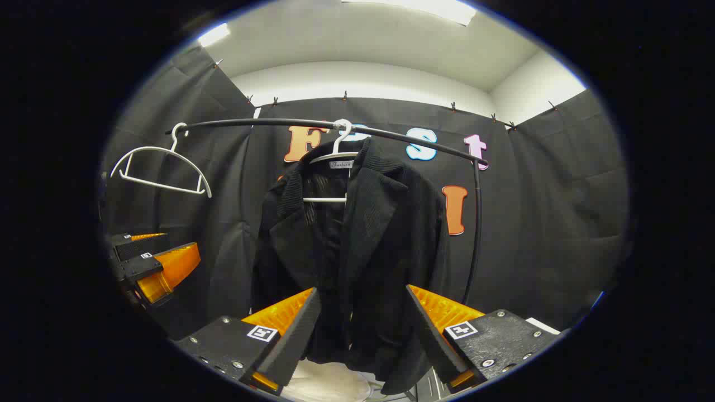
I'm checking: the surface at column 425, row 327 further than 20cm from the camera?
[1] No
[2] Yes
1
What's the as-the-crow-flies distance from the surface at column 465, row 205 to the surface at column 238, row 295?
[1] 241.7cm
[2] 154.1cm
2
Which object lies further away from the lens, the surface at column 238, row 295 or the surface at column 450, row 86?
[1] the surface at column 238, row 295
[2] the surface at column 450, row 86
2
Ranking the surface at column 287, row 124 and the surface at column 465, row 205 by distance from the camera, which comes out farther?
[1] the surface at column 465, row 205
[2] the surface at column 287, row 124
1
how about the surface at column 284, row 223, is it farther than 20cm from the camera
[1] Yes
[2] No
1
